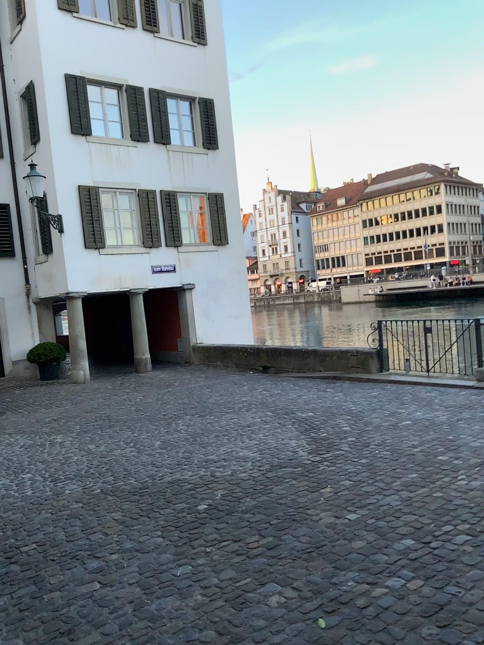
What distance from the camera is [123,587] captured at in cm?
298

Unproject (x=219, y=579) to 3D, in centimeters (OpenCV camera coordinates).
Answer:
(-12, 146, 295)

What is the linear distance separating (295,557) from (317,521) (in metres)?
0.52

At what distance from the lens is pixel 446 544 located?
122 inches

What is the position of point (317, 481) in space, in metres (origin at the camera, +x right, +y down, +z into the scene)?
(0.63, 1.37, 4.41)

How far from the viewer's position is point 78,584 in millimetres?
3064

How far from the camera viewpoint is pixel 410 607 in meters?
2.54

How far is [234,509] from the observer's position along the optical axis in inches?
156

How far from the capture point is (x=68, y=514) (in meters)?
4.18

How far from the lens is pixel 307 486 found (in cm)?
431

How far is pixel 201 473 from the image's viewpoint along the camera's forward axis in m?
4.85

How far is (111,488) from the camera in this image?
4676 mm

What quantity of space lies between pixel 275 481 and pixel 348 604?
1.90 meters

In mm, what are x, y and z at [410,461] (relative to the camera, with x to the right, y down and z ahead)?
(1485, 1273, 4676)
